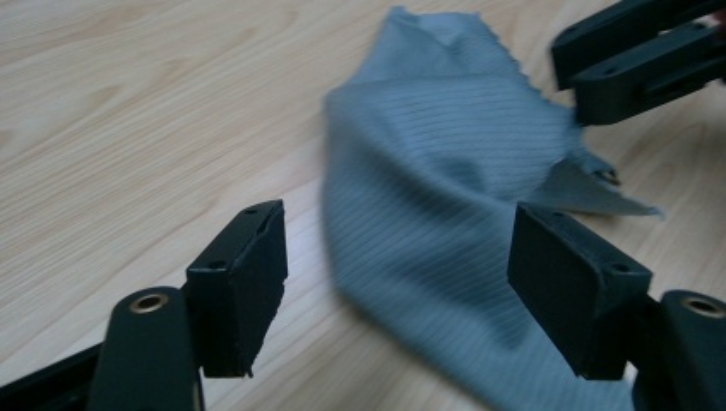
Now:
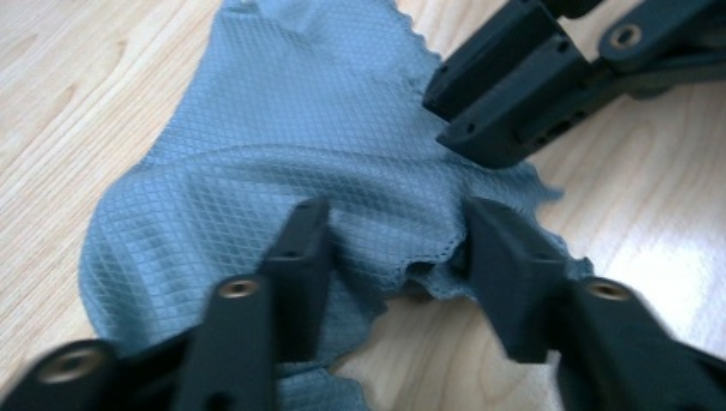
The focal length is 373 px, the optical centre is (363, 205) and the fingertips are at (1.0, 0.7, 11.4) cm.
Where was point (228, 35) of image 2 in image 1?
[399, 30]
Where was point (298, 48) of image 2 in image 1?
[446, 55]
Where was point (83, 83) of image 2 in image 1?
[259, 30]
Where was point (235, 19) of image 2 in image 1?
[403, 24]
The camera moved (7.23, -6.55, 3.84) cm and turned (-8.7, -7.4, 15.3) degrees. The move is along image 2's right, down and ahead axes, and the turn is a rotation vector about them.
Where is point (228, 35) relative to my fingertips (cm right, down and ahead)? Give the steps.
In image 1: (399, 30)
Lens distortion: small
Without the rotation = (399, 30) rotated by (8.7, 7.4, -15.3) degrees = (392, -58)
Parallax in x = 392 − 228 = 164 px
Pixels from centre = 392 − 363 = 29 px
Depth = (focal length × move right − pixels from centre × move ahead) / parallax = (373 × 7.23 − 29 × 3.84) / 164 = (2696.79 − 111.36) / 164 = 2585.43 / 164 = 15.8 cm
Right of the camera = (x − centre x) × depth / focal length = (228 − 363) × 15.8 / 373 = -5.7 cm
Down from the camera = (y − centre y) × depth / focal length = (35 − 205) × 15.8 / 373 = -7.2 cm
From the fingertips = (right, down, depth) − fingertips = (-5.7, -7.2, 15.8) − (1.0, 0.7, 11.4) = (-6.7, -7.9, 4.4) cm
Between the fingers? no
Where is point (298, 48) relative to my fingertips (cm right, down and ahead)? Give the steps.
In image 1: (446, 55)
Lens distortion: small
Without the rotation = (446, 55) rotated by (8.7, 7.4, -15.3) degrees = (451, -48)
Parallax in x = 451 − 298 = 153 px
Pixels from centre = 451 − 363 = 88 px
Depth = (focal length × move right − pixels from centre × move ahead) / parallax = (373 × 7.23 − 88 × 3.84) / 153 = (2696.79 − 337.92) / 153 = 2358.87 / 153 = 15.4 cm
Right of the camera = (x − centre x) × depth / focal length = (298 − 363) × 15.4 / 373 = -2.7 cm
Down from the camera = (y − centre y) × depth / focal length = (48 − 205) × 15.4 / 373 = -6.5 cm
From the fingertips = (right, down, depth) − fingertips = (-2.7, -6.5, 15.4) − (1.0, 0.7, 11.4) = (-3.7, -7.2, 4.0) cm
Between the fingers? no
